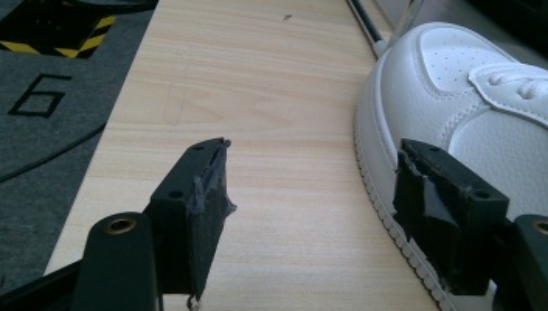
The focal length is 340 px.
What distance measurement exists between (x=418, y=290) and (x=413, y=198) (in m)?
0.078

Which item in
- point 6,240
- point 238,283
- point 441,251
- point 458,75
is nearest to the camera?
point 441,251

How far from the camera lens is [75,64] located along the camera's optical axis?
1.138m

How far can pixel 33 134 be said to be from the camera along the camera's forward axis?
0.919m

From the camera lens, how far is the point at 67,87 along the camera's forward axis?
1.057m

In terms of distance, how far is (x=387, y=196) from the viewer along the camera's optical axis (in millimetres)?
163

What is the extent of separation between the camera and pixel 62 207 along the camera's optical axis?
79.4 cm

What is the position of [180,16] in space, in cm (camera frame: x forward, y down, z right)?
(27.1, -11.3, -7.5)

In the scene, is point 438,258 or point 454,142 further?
point 454,142

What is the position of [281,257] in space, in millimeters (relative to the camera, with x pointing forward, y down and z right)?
(146, 44, 3)

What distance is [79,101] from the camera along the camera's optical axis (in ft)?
3.367

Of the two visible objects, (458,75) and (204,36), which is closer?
(458,75)

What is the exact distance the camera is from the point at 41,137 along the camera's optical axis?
918 millimetres

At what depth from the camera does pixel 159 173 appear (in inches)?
6.51

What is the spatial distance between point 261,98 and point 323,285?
0.400 feet

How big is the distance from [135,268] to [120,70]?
1.243 m

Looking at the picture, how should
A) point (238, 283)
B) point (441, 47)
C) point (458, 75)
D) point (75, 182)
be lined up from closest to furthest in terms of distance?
point (238, 283) → point (458, 75) → point (441, 47) → point (75, 182)

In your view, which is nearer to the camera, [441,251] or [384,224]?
[441,251]

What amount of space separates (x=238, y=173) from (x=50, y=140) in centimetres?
94.6

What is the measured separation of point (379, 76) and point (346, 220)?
88 mm

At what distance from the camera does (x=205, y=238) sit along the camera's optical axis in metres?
0.084

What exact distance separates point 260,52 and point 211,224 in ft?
0.633

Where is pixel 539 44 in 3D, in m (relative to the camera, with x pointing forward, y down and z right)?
(0.326, -0.112, 0.267)
